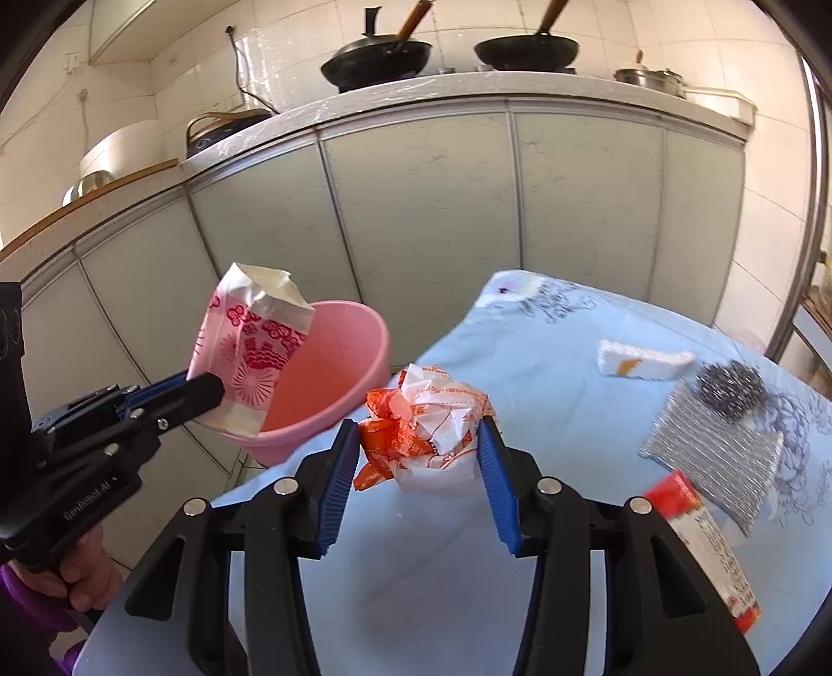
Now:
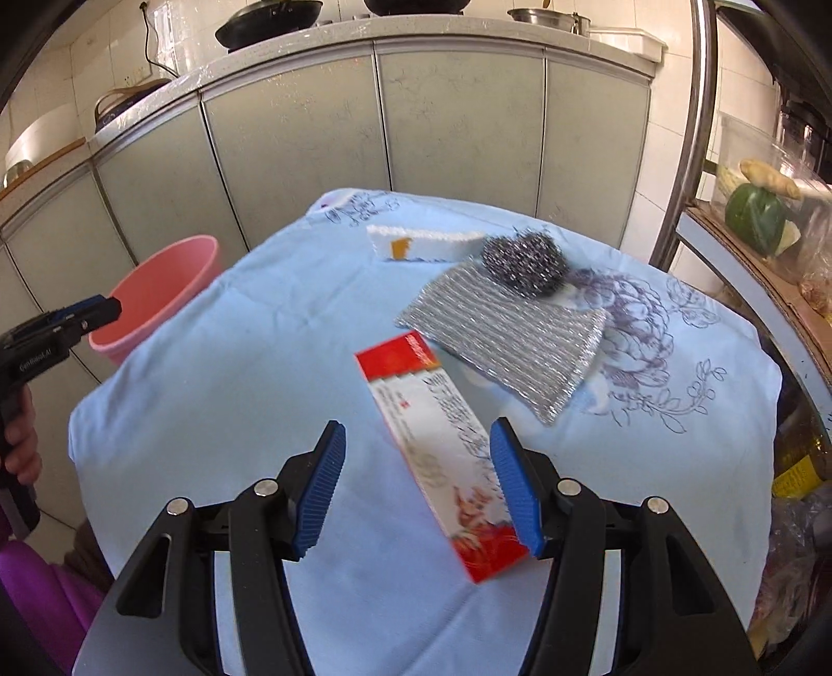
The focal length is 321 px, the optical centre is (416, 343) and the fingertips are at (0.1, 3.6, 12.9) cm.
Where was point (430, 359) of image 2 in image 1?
[695, 497]
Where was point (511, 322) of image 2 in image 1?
[725, 449]
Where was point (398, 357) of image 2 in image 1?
[673, 499]
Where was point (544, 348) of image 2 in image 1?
[747, 471]
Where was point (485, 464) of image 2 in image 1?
[734, 577]
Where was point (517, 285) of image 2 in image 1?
[726, 412]
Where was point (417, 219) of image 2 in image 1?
[616, 324]
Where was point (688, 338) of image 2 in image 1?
[817, 444]
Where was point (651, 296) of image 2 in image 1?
[800, 410]
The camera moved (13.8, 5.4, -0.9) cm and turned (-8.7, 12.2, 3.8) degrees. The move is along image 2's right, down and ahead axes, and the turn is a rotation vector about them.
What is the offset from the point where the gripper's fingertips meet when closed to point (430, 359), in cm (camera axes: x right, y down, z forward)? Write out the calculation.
Match in image 1: (695, 497)
Lens distortion: too large to triangulate
Estimated depth ~ 17.5 cm
Right of the camera = (x - centre x) * depth / focal length = (430 - 416) * 17.5 / 321 = 0.8 cm
Down from the camera = (y - centre y) * depth / focal length = (359 - 343) * 17.5 / 321 = 0.9 cm
From the fingertips = (right, down, depth) - fingertips = (0.8, 0.9, 17.5) - (0.1, 3.6, 12.9) = (0.7, -2.7, 4.6) cm
Between the fingers? no
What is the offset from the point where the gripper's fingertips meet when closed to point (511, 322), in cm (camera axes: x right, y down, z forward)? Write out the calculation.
Match in image 1: (725, 449)
Lens distortion: too large to triangulate
Estimated depth ~ 21.4 cm
Right of the camera ~ 6.5 cm
Down from the camera ~ -1.4 cm
From the fingertips = (right, down, depth) - fingertips = (6.5, -1.4, 21.4) - (0.1, 3.6, 12.9) = (6.4, -5.0, 8.5) cm
Between the fingers? no
